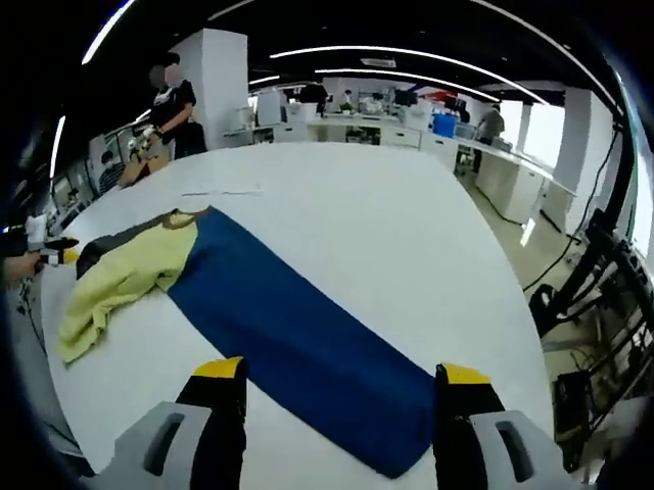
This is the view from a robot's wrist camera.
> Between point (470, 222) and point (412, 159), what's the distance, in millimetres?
386 mm
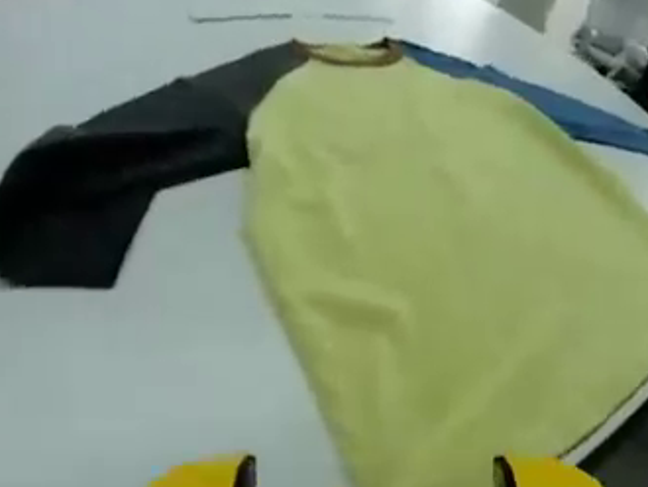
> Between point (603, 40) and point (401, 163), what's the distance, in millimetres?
3430 mm
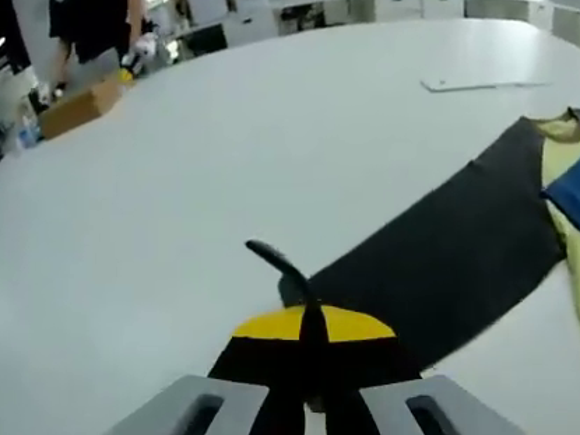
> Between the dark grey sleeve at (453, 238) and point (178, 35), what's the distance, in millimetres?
2286 mm
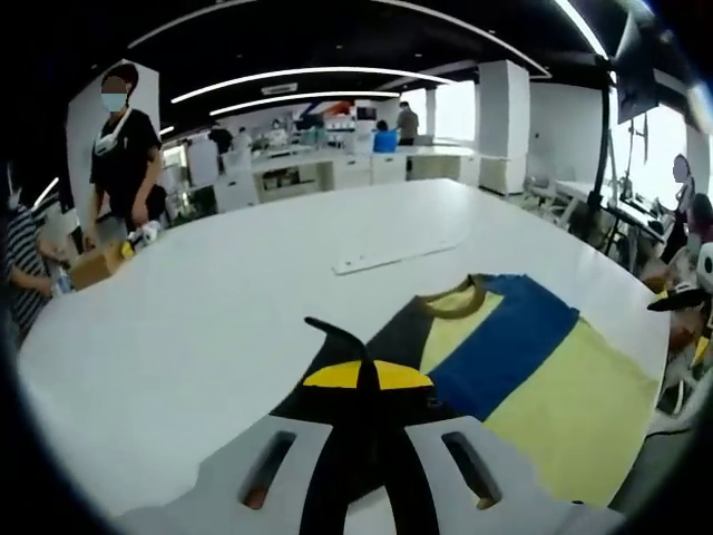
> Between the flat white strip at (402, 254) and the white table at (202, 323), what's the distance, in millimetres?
408 mm
